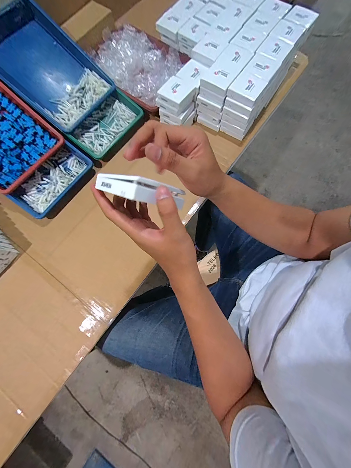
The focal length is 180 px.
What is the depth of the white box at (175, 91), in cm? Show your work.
Endpoints: (164, 83), (194, 99)
Real size ≈ 10.3 cm
Size in the image = √((194 - 164)² + (99 - 83)²) = 34 px
Distance = focal length · real size / size in the image = 180 · 10.3 / 34 = 54.5 cm
